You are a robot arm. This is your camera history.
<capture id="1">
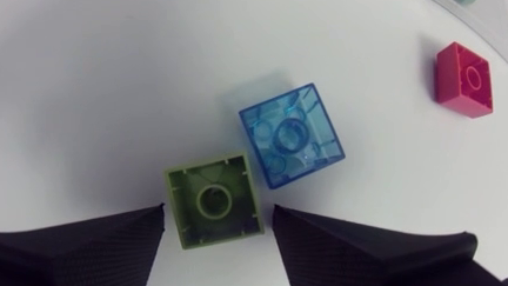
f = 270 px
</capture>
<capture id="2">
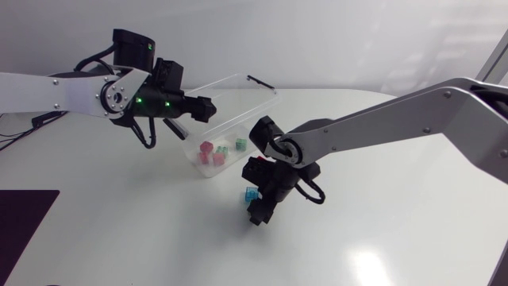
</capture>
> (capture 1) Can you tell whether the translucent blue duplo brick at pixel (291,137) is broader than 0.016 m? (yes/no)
yes
